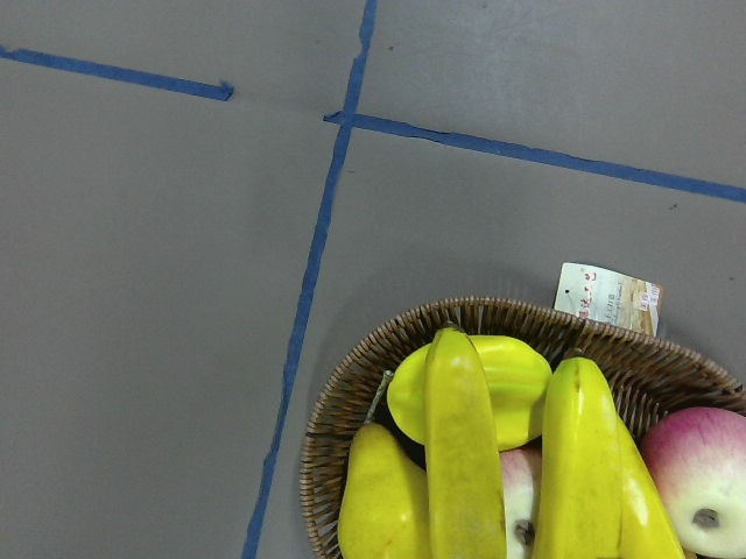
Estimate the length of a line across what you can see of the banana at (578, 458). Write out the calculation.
Actual span ≈ 3.9 cm
Edges: (542, 457), (620, 461)
Span in the image = √((620 - 542)² + (461 - 457)²) = 78 px
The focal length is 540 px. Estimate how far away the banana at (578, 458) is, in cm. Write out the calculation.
Depth = focal length · actual span / span in the image = 540 · 3.9 / 78 = 27.0 cm
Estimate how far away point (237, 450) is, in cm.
39.0
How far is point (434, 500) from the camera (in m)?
0.274
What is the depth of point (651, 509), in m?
0.287
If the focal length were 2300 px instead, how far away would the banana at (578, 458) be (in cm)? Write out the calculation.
Depth = focal length · actual span / span in the image = 2300 · 3.9 / 78 = 115.0 cm
